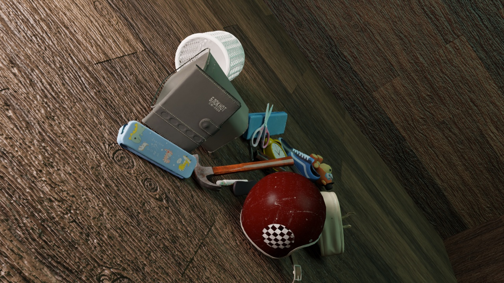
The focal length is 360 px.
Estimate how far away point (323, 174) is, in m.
1.590
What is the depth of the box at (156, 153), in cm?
87.6
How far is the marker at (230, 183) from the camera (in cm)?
108.6
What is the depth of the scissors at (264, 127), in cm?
130.7
